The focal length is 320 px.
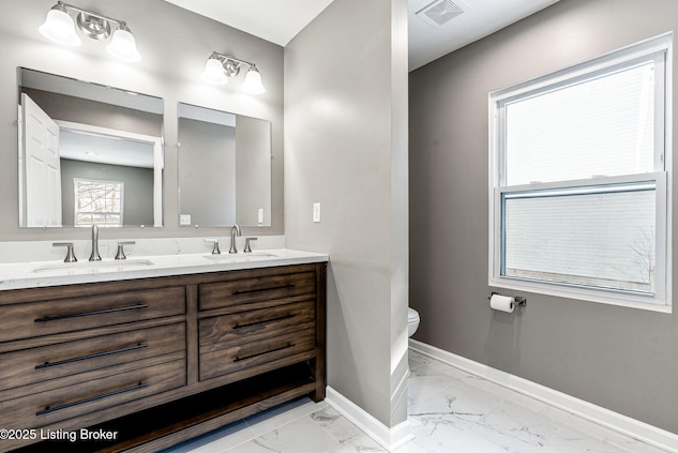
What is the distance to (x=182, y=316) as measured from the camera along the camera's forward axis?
1488 mm

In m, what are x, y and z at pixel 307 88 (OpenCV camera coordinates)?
(-0.21, -0.93, 2.18)

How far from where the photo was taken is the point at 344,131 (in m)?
1.86

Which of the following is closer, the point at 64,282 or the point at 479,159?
the point at 64,282

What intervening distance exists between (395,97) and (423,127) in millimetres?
1213

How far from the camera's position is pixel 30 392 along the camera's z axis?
1175mm

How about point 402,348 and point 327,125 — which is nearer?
point 402,348

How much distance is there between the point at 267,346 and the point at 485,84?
225 cm

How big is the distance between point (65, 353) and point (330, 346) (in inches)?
50.1

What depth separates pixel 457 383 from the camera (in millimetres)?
2184

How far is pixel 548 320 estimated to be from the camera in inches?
76.8

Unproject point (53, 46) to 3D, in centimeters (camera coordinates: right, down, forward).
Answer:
(-149, -94, 168)

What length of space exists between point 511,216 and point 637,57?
1039 millimetres

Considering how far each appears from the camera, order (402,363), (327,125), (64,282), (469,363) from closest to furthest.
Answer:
(64,282) < (402,363) < (327,125) < (469,363)

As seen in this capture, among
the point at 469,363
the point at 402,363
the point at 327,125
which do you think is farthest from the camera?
the point at 469,363

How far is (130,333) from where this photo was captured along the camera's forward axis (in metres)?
1.37

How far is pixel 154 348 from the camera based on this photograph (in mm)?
1423

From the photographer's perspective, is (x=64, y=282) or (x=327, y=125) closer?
(x=64, y=282)

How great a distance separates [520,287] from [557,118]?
108 cm

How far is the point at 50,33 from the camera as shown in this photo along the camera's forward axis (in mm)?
1596

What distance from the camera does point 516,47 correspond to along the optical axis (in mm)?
2098

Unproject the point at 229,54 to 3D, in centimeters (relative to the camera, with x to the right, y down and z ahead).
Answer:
(-75, -118, 221)

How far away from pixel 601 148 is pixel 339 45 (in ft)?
5.25
